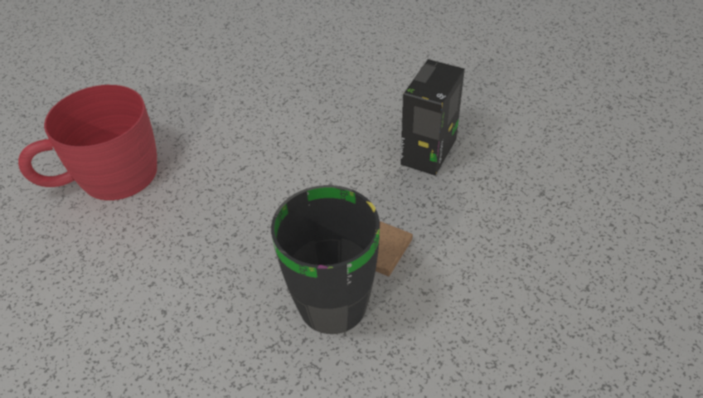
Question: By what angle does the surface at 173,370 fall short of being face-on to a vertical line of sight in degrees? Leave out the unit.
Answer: 0

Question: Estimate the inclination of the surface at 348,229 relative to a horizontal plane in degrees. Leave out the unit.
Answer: 85

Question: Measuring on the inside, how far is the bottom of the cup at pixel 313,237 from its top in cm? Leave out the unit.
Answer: 8.9

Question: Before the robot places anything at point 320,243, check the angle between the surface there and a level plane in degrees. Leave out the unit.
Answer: 83

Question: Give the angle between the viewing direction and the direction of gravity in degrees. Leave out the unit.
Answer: 43

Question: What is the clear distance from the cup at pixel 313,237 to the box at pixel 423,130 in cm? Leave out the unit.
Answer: 12.1

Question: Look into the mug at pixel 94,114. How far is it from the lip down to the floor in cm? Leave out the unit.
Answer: 6.5

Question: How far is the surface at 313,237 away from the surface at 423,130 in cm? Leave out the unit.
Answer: 14.0

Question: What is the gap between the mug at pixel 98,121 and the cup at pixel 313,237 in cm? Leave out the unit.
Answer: 16.7

